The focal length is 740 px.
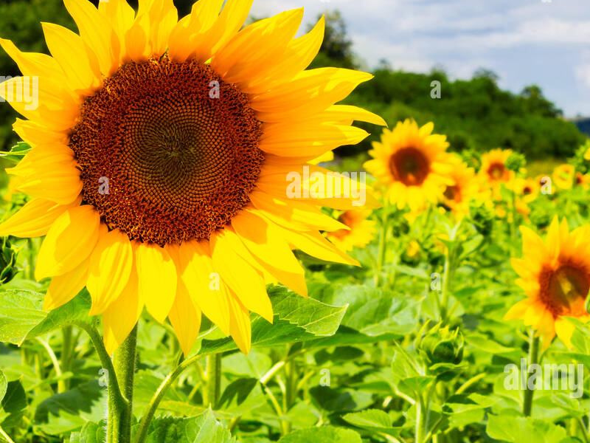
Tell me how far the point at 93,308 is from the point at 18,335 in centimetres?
12

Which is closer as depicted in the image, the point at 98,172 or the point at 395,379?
the point at 98,172

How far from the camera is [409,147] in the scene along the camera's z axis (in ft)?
17.2

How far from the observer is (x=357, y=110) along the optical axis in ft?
4.55

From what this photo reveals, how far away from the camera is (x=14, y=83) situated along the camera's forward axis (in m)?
1.21

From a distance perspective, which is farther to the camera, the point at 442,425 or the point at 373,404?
the point at 373,404

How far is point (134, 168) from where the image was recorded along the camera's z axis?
4.77ft

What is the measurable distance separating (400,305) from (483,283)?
209cm

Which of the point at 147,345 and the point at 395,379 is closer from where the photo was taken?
the point at 395,379

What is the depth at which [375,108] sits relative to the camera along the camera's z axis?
2342 cm

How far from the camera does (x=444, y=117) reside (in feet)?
88.6

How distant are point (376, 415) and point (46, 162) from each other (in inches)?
45.2

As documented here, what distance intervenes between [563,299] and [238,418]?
129 cm

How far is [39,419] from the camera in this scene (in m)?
2.23

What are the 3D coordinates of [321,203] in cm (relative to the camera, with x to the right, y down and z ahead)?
(5, -4, 143)

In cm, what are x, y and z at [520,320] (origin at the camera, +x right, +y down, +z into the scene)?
(90, 39, 292)

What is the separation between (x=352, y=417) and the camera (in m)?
1.96

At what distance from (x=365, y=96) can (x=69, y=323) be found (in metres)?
27.6

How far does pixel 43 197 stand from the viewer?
1276 millimetres

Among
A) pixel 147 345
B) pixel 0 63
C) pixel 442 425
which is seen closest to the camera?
pixel 442 425

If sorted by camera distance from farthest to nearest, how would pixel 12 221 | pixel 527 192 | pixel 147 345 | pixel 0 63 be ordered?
1. pixel 0 63
2. pixel 527 192
3. pixel 147 345
4. pixel 12 221

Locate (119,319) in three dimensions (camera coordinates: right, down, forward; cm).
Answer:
(-30, 17, 129)

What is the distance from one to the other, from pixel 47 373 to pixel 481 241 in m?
1.95
